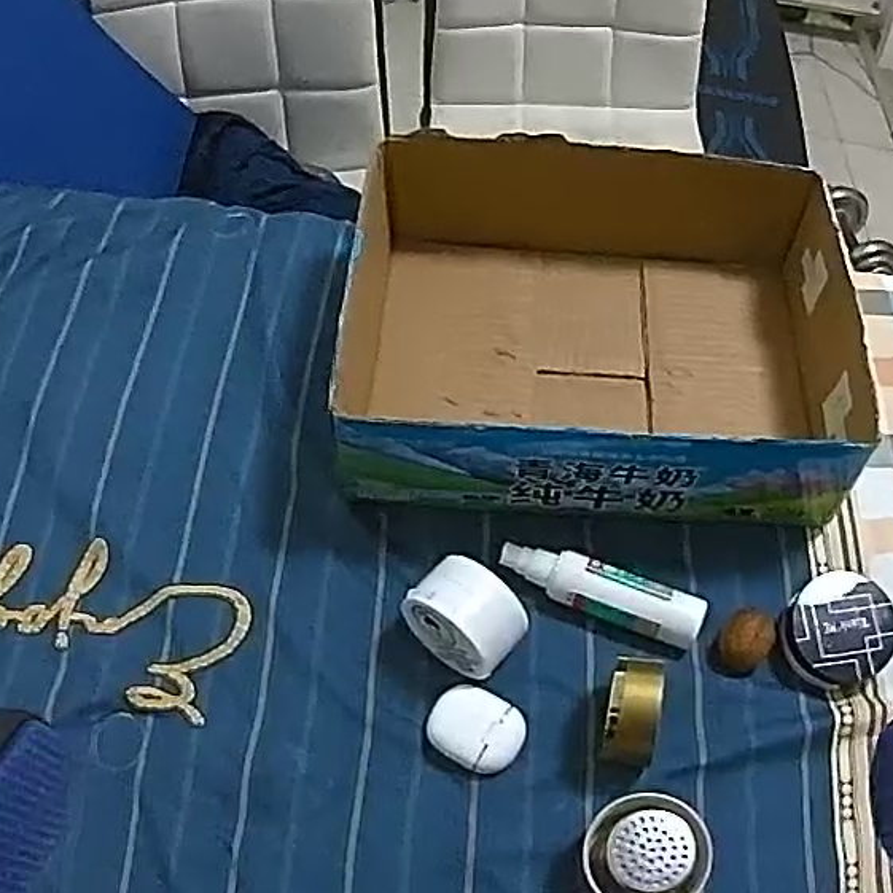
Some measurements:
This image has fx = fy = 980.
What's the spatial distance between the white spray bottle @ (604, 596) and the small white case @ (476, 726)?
11.0 cm.
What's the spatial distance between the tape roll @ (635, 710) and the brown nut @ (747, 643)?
10.0 cm.
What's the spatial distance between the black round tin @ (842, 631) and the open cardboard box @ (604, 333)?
27.5 cm.
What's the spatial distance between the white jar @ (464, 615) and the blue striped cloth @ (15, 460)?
32.6 cm.
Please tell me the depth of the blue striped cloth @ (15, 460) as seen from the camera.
61.0 cm.
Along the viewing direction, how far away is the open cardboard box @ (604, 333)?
69.9 cm.
